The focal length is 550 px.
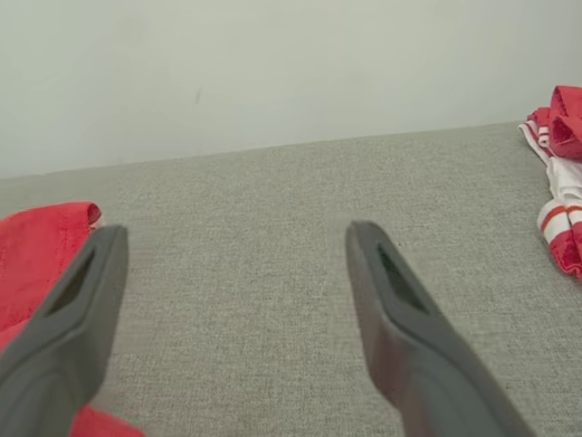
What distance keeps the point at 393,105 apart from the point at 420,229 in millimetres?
339

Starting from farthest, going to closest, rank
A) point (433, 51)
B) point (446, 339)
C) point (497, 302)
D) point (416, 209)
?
point (433, 51) > point (416, 209) > point (497, 302) > point (446, 339)

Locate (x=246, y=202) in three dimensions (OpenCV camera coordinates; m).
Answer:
(-0.032, -0.011, 0.365)

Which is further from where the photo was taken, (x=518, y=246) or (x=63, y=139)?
(x=63, y=139)

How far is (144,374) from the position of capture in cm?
23.9

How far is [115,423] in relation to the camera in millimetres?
209

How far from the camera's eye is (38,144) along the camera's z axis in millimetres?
663

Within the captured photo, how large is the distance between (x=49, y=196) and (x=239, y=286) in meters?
0.219

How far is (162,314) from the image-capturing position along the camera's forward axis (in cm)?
27.2

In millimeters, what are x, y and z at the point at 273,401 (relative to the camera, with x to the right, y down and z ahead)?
(-8, 74, 221)

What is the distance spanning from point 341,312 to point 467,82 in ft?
1.409

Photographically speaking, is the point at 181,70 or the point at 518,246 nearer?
the point at 518,246

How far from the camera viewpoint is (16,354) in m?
0.076

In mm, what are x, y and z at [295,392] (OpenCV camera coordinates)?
(1, 71, 224)

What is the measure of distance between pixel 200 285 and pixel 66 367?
0.685ft

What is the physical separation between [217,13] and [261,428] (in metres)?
0.484

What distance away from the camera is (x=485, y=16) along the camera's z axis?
0.577m

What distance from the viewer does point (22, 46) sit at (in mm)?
607

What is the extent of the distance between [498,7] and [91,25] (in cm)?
43.3

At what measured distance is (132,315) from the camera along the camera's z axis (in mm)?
272

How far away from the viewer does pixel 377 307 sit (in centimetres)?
9.2

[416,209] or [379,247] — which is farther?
[416,209]

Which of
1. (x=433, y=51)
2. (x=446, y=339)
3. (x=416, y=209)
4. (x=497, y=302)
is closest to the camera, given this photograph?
(x=446, y=339)
